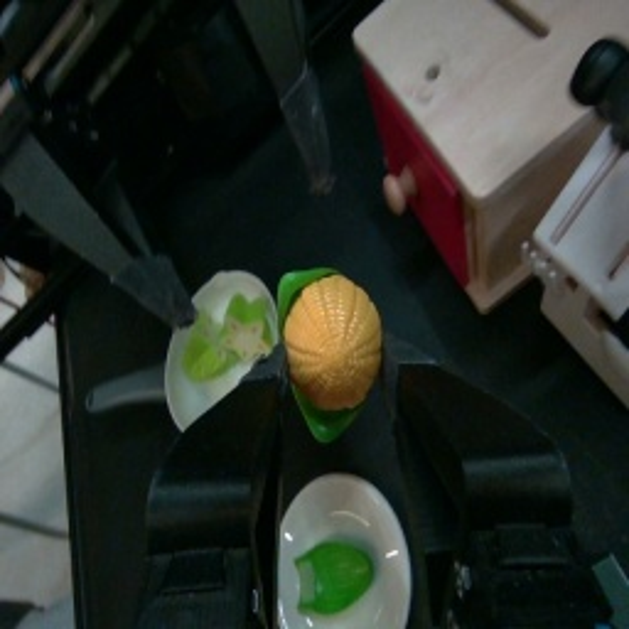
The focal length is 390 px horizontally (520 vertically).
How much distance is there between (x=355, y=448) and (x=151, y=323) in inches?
9.12

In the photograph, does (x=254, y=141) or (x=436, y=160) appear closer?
(x=436, y=160)

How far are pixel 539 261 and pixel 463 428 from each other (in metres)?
0.12

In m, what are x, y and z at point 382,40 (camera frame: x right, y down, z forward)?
(0.040, -0.125, 0.236)

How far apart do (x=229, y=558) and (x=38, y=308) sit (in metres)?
0.48

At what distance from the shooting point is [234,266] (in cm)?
36.2

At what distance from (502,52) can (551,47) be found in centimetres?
2.2

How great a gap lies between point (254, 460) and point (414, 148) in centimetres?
18.5

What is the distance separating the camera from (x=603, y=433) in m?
0.21

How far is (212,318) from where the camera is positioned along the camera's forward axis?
317 mm

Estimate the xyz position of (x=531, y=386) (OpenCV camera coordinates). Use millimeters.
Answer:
(132, 34, 235)

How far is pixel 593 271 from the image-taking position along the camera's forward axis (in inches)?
6.14

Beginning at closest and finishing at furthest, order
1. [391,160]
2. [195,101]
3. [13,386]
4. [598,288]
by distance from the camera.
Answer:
[598,288] < [391,160] < [195,101] < [13,386]

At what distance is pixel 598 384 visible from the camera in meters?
0.22

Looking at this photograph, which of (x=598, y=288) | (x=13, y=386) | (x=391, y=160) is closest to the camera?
(x=598, y=288)

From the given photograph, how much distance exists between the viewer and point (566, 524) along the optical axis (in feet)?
0.24

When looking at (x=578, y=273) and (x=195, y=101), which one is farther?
(x=195, y=101)

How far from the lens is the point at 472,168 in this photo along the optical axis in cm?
18.6

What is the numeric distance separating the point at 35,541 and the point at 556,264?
4.476 feet

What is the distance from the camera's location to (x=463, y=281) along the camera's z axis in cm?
26.4

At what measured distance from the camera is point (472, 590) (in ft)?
0.25

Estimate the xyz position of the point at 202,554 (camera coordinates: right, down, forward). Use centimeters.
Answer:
(-2.1, 3.4, 7.2)

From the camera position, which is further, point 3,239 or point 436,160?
point 3,239
